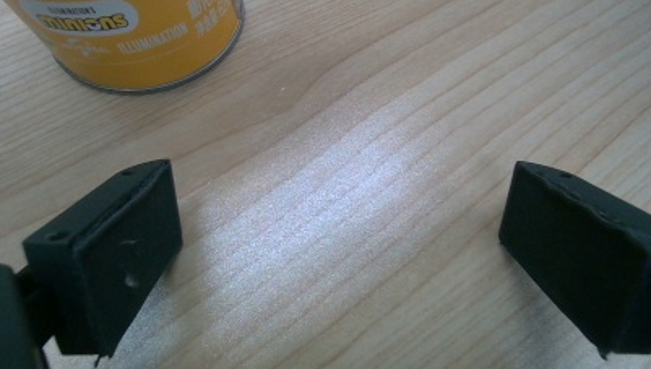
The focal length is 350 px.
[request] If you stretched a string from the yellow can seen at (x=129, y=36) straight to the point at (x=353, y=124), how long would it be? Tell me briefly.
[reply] roughly 6.9cm
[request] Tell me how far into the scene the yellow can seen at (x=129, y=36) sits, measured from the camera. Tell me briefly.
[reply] Somewhere near 9.5cm.
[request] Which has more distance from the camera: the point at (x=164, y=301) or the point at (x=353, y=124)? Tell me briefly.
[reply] The point at (x=353, y=124) is more distant.
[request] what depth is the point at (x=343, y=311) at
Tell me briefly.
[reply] 9.2cm from the camera.
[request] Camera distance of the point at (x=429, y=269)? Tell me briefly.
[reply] Looks like 9.6cm.
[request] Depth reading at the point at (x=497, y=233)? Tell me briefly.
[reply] 10.1cm, roughly.
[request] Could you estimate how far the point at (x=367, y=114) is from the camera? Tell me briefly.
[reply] Around 11.5cm.
